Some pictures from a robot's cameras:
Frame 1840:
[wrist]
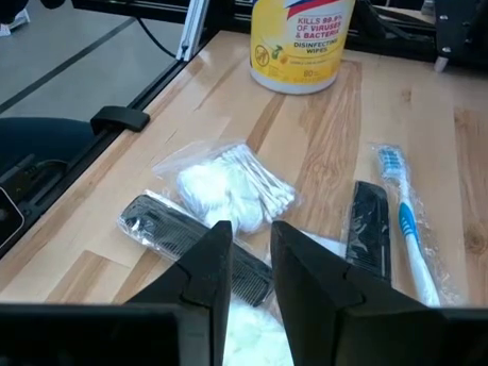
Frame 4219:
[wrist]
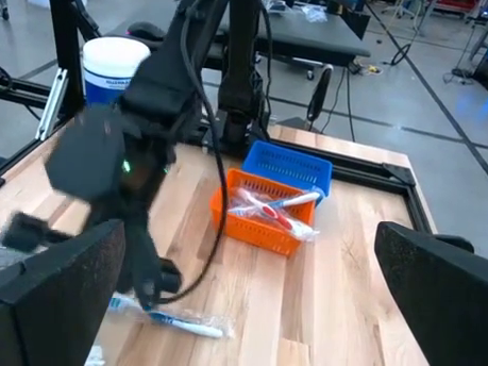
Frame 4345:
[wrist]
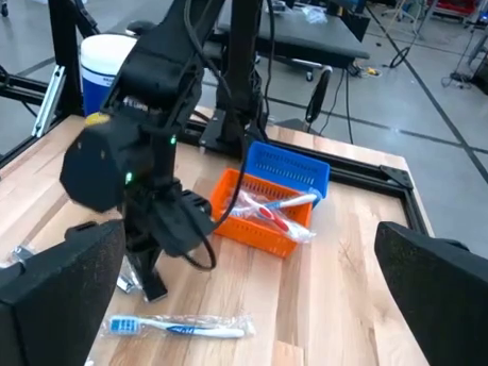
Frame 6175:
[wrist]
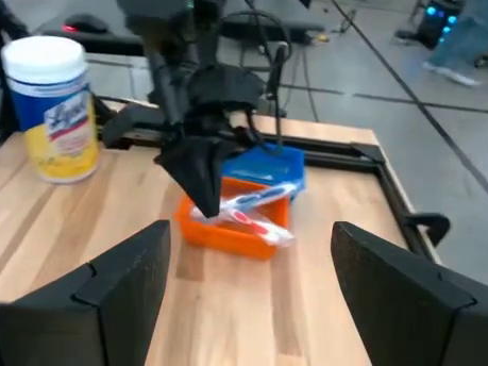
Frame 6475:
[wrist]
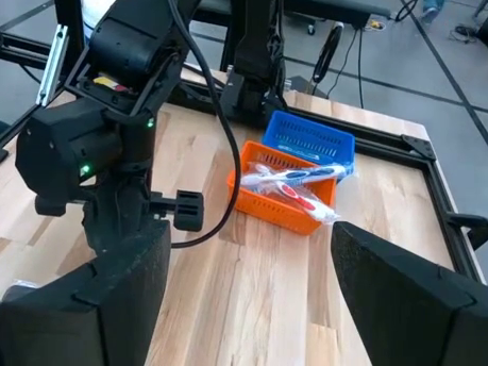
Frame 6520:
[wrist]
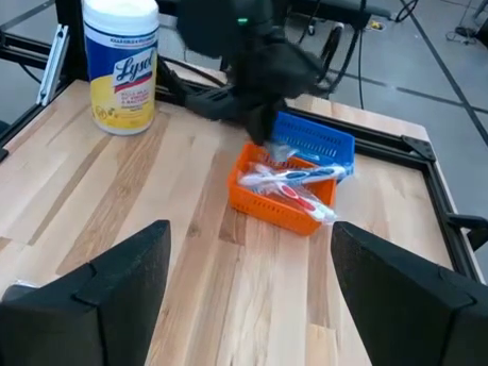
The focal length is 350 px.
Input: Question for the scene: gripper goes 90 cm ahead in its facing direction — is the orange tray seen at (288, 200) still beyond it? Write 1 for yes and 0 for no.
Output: 0
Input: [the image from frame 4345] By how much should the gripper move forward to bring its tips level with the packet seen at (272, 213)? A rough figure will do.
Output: It's 37 cm.
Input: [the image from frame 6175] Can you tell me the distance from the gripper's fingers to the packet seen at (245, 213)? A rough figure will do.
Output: Close to 38 cm.
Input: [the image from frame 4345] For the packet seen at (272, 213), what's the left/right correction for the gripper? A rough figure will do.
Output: Should be 7 cm to the right.
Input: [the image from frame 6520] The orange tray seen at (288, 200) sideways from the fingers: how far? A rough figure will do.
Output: My estimate is 9 cm to the right.
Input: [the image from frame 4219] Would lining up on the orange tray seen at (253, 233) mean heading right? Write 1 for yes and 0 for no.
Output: 1
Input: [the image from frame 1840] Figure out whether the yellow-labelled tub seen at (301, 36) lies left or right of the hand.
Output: Pretty sure it's right.
